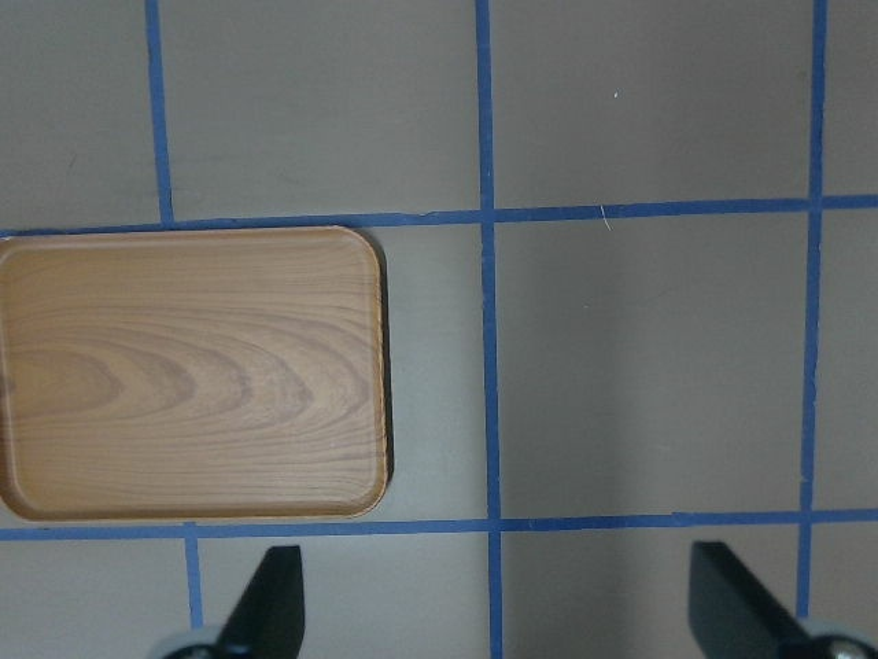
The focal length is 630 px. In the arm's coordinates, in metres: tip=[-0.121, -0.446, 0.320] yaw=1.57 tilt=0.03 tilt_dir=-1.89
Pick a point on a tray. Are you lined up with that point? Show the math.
Tray: pixel (194, 374)
Going straight down, the gripper lands at: (472, 364)
Offset right in the picture ≈ -0.217 m
Offset up in the picture ≈ -0.006 m
Picture right, in the arm's axes = (cos(yaw), sin(yaw)) = (cos(1.57), sin(1.57)) = (0.001, 1.000)
Picture up, in the arm's axes = (-sin(yaw), cos(yaw)) = (-1.000, 0.001)
Move = offset right · picture right + offset up · picture up = -0.217 · (0.001, 1.000) + (-0.006) · (-1.000, 0.001) = (0.006, -0.217) m
Target = tip + move = (-0.121, -0.446) + (0.006, -0.217) = (-0.115, -0.663) m
Length of the move = √(0.006² + (-0.217)²) = 0.217 m
Lined up (within 0.02 m)? 0.217 ≥ 0.02, so no
